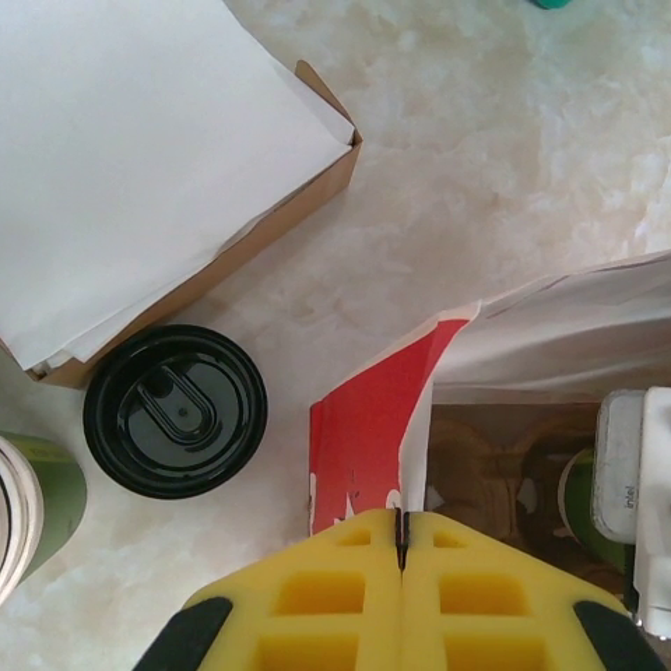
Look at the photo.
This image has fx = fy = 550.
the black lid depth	292 mm
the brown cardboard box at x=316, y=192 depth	322 mm
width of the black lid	88 mm
